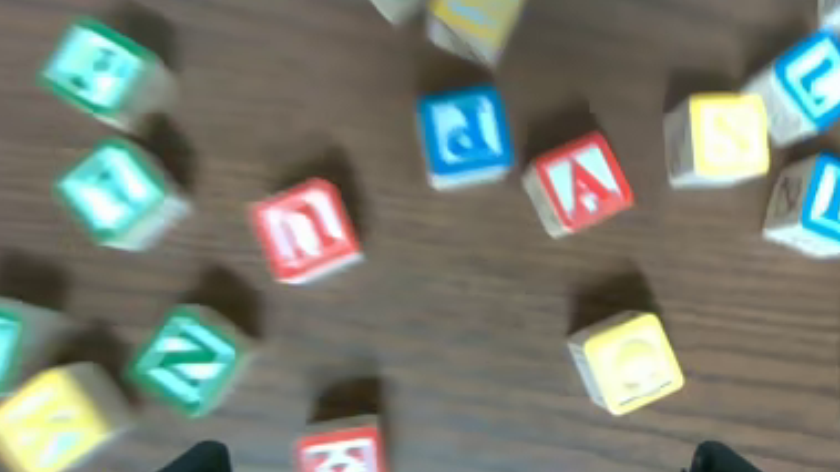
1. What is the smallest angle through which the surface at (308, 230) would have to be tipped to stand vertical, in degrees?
89
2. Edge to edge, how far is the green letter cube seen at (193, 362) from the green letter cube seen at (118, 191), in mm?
30
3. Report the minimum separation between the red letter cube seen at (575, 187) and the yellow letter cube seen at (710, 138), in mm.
25
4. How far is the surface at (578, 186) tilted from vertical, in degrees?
88
